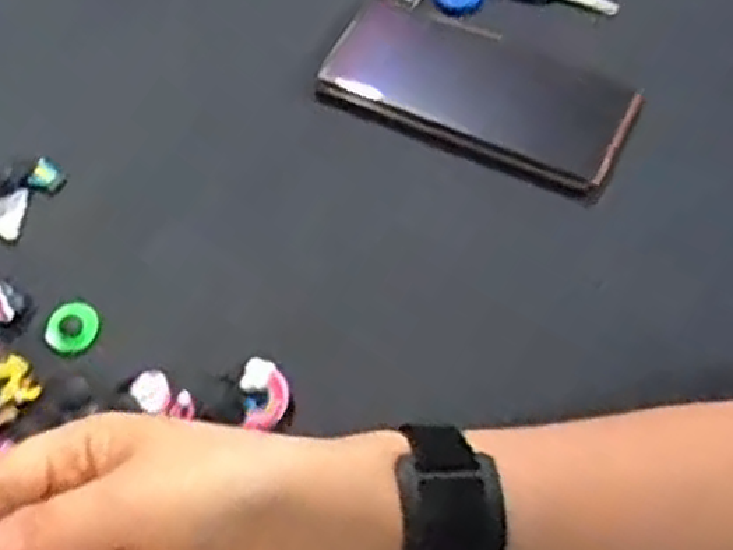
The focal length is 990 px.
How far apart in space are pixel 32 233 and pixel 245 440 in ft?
0.718

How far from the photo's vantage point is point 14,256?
49.6 cm

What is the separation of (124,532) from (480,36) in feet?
1.136

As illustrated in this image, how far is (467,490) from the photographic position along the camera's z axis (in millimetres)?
348

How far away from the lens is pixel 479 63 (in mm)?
548

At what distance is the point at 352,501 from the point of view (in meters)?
0.339

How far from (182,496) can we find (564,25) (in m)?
0.361

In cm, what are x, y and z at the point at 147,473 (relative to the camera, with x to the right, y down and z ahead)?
(-7.1, 6.4, 32.4)

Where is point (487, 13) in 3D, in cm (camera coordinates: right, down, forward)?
(6.9, -14.9, 56.3)

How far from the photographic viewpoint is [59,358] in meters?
0.464

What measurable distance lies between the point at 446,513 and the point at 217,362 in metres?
0.205

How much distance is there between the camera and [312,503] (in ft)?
1.098

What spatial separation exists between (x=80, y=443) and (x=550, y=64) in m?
0.332

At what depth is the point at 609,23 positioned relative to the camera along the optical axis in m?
0.559

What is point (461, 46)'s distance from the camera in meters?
0.550

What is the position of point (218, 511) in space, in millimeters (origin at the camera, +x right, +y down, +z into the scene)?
(-48, 75, 324)

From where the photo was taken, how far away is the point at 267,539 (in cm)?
33.3
